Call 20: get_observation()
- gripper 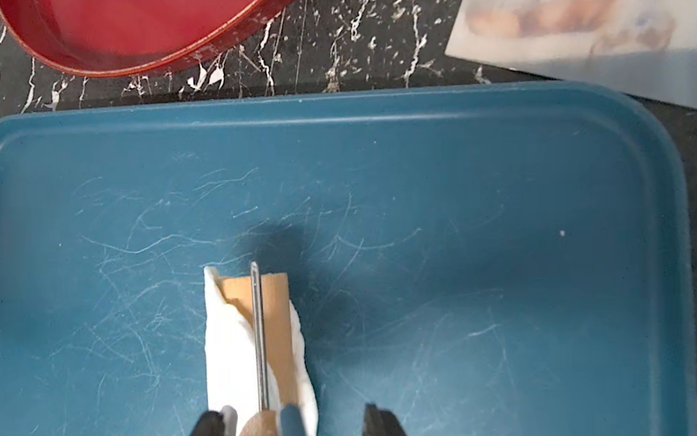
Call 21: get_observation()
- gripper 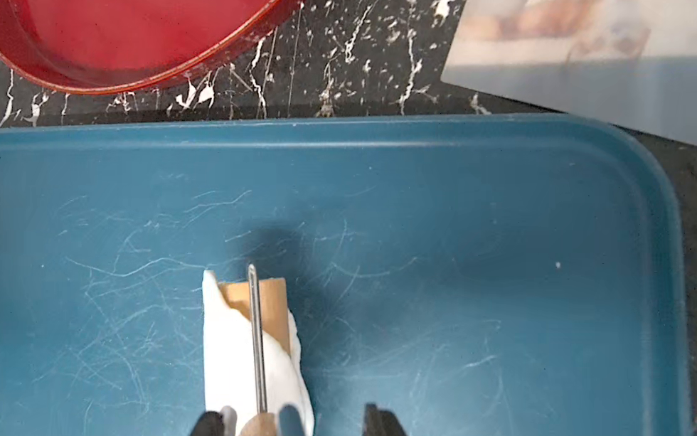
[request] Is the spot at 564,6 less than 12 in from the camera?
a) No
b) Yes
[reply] b
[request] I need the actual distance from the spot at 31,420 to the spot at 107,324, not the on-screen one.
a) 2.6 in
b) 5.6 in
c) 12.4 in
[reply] a
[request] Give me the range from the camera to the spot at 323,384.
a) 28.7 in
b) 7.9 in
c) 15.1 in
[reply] b
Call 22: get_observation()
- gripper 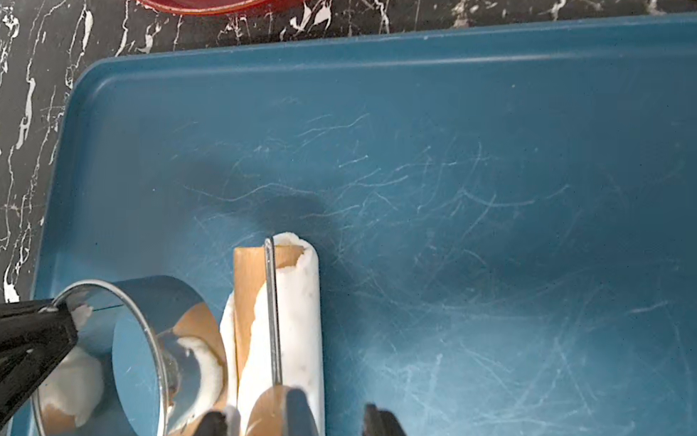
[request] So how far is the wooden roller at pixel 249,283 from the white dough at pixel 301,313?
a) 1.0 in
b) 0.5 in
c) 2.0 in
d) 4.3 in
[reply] a
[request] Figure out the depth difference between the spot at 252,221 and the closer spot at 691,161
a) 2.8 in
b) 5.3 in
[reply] a
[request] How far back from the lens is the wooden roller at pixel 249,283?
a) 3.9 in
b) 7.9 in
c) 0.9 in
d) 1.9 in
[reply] b
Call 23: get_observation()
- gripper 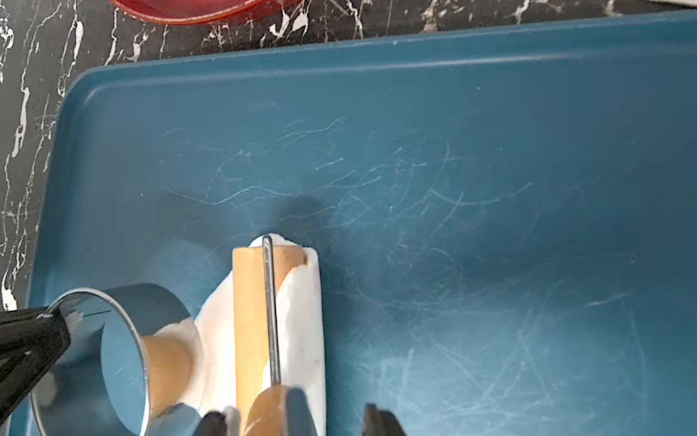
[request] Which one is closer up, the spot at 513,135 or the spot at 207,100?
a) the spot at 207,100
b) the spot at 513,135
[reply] b
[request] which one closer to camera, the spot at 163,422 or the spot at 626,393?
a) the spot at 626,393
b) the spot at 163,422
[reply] a
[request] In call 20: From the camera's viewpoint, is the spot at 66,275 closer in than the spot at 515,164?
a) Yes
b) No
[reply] b
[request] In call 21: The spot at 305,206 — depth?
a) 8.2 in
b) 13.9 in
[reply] a
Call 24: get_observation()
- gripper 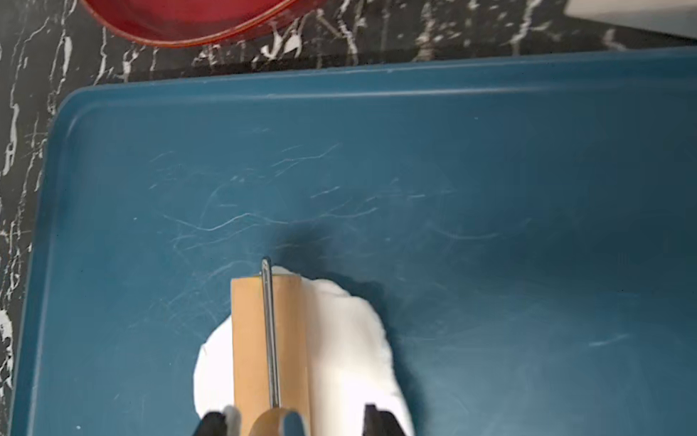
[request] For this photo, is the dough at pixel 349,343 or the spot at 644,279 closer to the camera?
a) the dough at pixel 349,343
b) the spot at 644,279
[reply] b
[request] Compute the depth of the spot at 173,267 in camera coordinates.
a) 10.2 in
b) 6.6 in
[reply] a
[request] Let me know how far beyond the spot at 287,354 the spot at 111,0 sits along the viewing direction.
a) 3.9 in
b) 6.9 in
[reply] a
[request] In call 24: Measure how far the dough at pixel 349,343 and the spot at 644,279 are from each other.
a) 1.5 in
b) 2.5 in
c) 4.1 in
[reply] c
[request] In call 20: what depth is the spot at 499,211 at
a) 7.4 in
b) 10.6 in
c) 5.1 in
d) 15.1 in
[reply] a
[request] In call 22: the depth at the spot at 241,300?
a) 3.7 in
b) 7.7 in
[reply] b
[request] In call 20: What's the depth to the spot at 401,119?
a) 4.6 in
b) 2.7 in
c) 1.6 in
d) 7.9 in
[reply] d
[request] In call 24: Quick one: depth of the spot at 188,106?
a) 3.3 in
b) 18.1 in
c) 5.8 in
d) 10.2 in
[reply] d
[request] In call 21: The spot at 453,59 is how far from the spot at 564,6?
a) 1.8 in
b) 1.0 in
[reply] a
